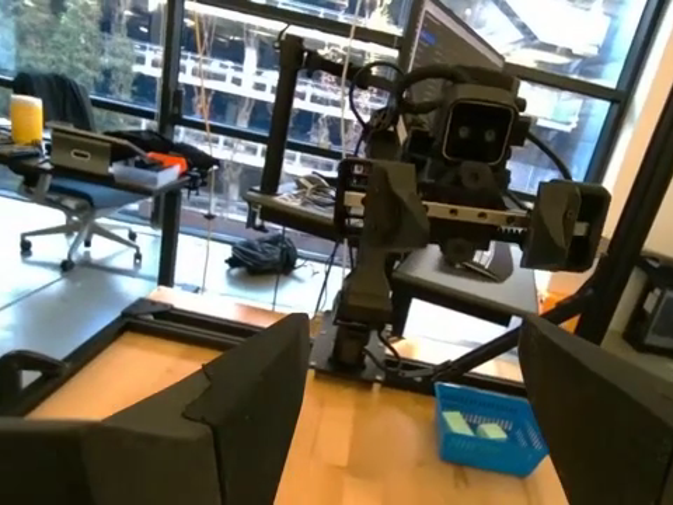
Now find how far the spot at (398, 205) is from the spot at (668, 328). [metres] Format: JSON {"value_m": 3.7}
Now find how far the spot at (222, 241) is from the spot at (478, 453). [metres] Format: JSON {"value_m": 3.2}
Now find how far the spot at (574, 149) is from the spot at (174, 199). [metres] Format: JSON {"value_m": 2.9}
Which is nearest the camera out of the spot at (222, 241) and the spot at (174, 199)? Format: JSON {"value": "spot at (174, 199)"}
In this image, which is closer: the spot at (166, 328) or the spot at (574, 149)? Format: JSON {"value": "spot at (166, 328)"}
